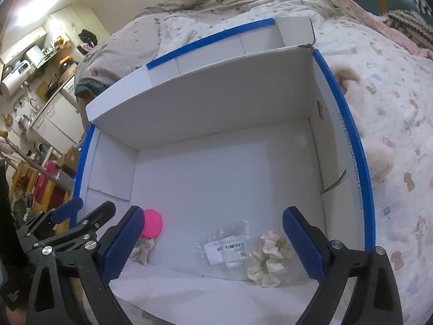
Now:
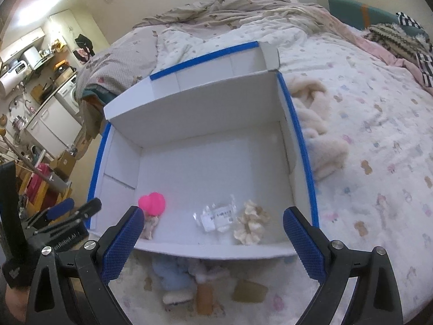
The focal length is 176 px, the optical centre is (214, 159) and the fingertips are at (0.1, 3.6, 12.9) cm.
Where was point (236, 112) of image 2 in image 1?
[252, 104]
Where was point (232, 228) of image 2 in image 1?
[244, 264]
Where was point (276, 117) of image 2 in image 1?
[306, 111]
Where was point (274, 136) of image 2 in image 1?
[303, 137]
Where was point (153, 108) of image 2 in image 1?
[148, 98]
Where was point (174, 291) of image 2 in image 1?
out of view
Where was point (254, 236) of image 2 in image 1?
[272, 278]
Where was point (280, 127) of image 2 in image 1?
[310, 126]
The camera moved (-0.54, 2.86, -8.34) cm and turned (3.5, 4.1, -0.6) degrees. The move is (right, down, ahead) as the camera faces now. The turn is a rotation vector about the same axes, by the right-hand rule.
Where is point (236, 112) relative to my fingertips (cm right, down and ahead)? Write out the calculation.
In image 1: (252, 104)
Lens distortion: small
Corrected for the turn = (252, 104) rotated by (-3.5, -4.1, 0.6) degrees = (239, 117)
Shift in y = 117 - 112 = 5 px, too small to triangulate
Depth by eye ≈ 30.3 cm
Right of the camera ≈ 3.7 cm
Down from the camera ≈ -8.4 cm
From the fingertips = (right, down, depth) - fingertips = (3.7, -8.4, 30.3) - (0.1, 3.6, 12.9) = (3.6, -12.0, 17.4) cm
Between the fingers? no
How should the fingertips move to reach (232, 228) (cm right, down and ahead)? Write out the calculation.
In image 1: (244, 264)
Lens distortion: too large to triangulate
Depth by eye ≈ 25.8 cm
Right of the camera ≈ 2.7 cm
Down from the camera ≈ 10.7 cm
From the fingertips = (right, down, depth) - fingertips = (2.7, 10.7, 25.8) - (0.1, 3.6, 12.9) = (2.6, 7.1, 12.9) cm
Between the fingers? no
